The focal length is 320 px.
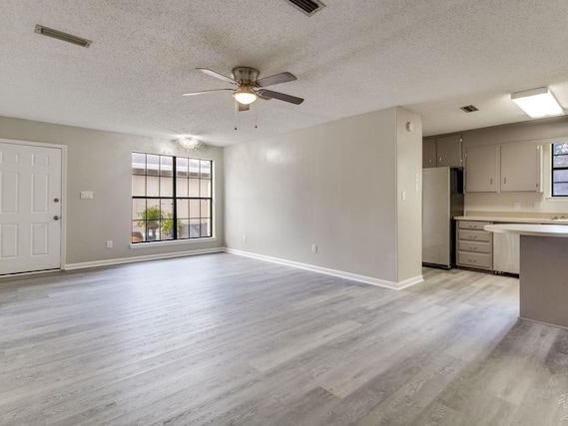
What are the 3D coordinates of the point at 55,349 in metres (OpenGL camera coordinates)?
(-1.84, -1.10, -2.62)

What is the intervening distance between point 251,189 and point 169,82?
3442mm

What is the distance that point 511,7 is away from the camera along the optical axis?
2.05 m

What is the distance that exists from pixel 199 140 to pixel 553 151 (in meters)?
6.43

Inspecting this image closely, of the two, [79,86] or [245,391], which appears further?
[79,86]

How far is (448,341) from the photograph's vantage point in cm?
263

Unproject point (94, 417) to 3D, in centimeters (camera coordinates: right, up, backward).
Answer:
(-104, -113, -178)

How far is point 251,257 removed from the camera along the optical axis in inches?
261

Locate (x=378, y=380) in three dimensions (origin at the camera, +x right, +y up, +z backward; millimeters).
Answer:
(632, -1113, -2079)

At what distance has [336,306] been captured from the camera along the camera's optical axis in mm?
3529

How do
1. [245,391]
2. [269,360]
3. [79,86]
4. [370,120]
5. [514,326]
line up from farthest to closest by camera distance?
[370,120] > [79,86] > [514,326] > [269,360] > [245,391]

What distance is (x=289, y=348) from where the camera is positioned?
101 inches

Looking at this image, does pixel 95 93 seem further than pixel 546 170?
No

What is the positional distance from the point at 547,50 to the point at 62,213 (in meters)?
6.83

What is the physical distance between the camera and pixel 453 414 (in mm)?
1734

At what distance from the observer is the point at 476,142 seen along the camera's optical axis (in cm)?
553

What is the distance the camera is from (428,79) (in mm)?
3246

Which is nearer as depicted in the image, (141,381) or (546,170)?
(141,381)

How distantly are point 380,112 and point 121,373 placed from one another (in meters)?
4.11

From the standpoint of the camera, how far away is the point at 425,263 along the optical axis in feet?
18.7

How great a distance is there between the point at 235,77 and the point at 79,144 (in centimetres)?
409

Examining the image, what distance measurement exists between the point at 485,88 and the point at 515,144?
2.30 m

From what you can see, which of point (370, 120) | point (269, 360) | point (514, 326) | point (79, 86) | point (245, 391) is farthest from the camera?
point (370, 120)
